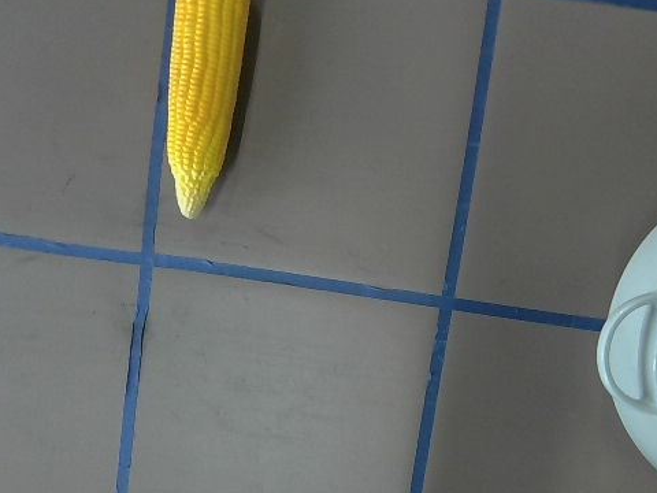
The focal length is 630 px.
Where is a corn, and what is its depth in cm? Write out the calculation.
Position in the image: (205, 88)
Endpoints: (167, 99), (235, 107)
Size in pixels = √((235 - 167)² + (107 - 99)²) = 68 px
Actual size ≈ 4.8 cm
Distance = focal length × actual size / size in pixels = 630 × 4.8 / 68 = 44.5 cm
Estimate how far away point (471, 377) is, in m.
0.496
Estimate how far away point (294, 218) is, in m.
0.492
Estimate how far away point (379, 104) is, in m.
0.479
